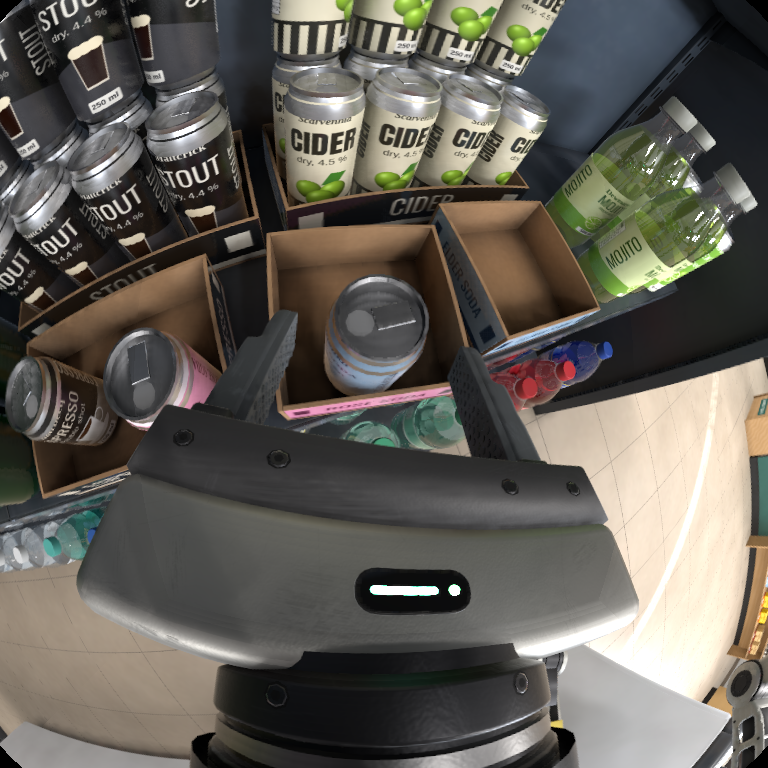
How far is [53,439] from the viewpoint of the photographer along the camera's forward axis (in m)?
0.119

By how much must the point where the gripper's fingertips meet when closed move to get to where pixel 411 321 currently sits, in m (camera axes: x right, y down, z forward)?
(0.017, -0.012, 0.002)

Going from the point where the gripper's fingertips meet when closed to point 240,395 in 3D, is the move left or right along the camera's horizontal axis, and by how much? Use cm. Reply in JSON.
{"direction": "left", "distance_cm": 3.9}

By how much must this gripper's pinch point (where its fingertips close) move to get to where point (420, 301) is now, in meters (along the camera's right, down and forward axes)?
(0.022, -0.023, 0.003)

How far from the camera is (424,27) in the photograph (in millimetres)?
130

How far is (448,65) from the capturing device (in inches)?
6.33

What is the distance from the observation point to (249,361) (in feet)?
0.330

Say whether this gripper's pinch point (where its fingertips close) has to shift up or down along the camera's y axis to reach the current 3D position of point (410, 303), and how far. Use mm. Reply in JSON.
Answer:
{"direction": "up", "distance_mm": 23}

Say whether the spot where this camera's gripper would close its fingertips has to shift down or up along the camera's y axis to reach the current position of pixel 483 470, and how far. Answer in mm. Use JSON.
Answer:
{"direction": "down", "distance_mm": 38}

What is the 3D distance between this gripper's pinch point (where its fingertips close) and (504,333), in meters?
0.109

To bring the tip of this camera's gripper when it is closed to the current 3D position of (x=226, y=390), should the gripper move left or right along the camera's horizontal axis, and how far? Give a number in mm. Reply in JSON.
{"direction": "left", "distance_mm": 43}

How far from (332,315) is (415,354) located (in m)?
0.045

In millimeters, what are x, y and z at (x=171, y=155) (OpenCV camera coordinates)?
(-121, -130, 119)

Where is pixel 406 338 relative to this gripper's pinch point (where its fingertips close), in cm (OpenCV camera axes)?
(1.4, -0.4, 0.2)

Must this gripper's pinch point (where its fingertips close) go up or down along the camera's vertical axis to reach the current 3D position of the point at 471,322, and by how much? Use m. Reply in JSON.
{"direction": "up", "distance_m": 0.031}

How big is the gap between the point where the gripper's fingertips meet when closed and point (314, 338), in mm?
96

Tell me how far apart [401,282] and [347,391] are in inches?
3.36

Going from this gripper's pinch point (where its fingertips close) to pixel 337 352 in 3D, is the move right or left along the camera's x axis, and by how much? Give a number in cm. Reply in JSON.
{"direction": "left", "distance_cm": 2.0}

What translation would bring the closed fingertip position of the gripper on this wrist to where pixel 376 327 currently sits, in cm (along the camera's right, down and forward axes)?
(0.0, -0.9, -0.1)

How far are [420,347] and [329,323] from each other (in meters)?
0.047
